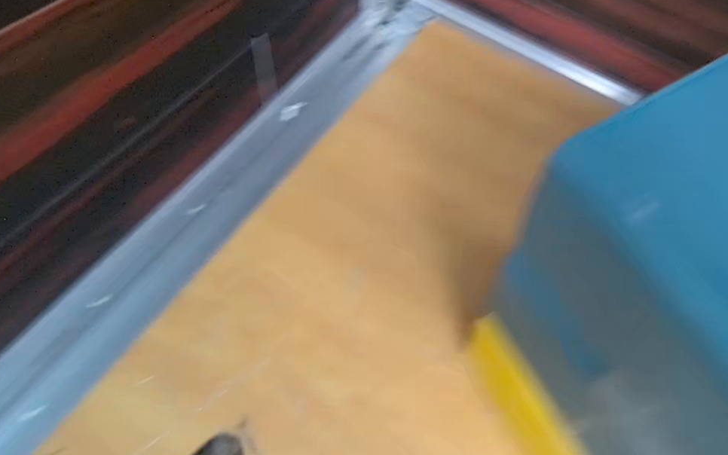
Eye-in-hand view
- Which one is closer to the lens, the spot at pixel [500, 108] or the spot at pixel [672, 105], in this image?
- The spot at pixel [672, 105]
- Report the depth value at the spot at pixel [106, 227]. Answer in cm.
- Roughly 43.2 centimeters
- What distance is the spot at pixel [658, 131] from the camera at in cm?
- Roughly 18.3 centimeters
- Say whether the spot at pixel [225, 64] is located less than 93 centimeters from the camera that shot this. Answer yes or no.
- Yes
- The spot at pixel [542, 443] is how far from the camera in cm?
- Roughly 30.8 centimeters
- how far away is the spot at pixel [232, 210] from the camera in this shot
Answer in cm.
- Roughly 45.1 centimeters
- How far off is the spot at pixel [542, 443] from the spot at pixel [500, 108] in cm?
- Roughly 29.7 centimeters
